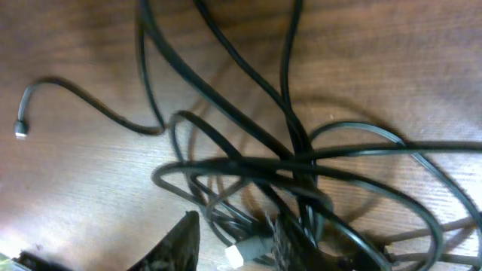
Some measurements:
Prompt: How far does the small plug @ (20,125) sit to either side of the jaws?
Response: left by 23.8 cm

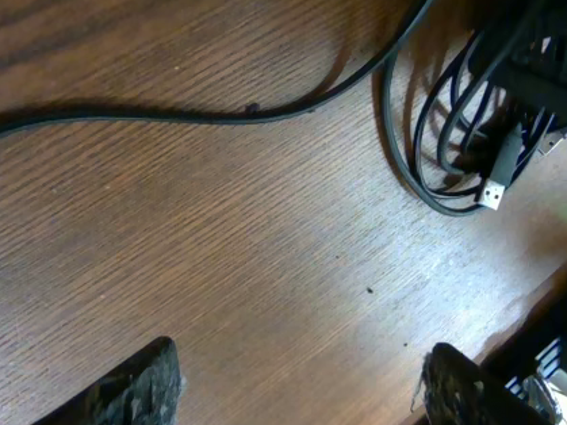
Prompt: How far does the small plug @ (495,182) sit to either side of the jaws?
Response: right by 9.3 cm

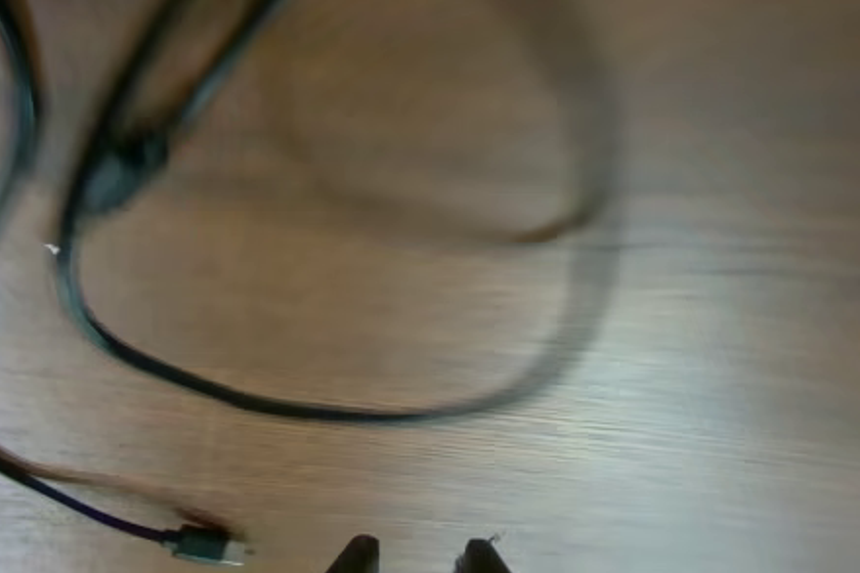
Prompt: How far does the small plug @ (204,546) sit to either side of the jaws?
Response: left by 7.9 cm

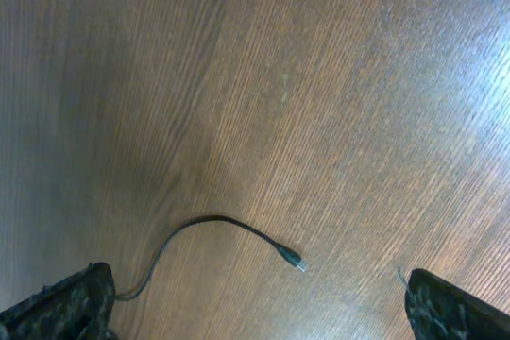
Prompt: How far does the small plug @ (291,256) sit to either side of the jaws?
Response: right by 2.4 cm

